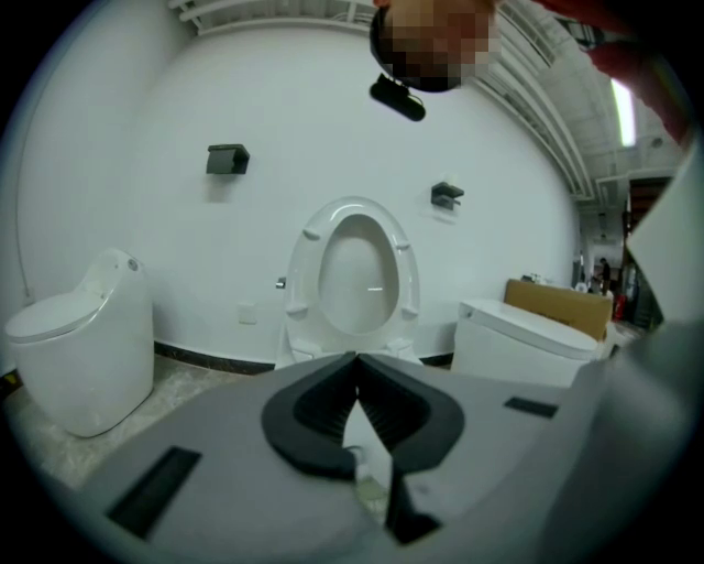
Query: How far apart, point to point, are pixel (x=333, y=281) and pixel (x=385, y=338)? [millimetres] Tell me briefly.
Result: Approximately 204 millimetres.
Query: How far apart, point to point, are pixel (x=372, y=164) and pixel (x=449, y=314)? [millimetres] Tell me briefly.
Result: Approximately 974 millimetres.
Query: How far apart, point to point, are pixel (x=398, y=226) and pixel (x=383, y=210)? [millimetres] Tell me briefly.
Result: Approximately 64 millimetres.
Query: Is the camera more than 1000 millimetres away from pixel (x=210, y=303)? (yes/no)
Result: no
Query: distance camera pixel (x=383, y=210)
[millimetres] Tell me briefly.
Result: 455 millimetres, roughly.
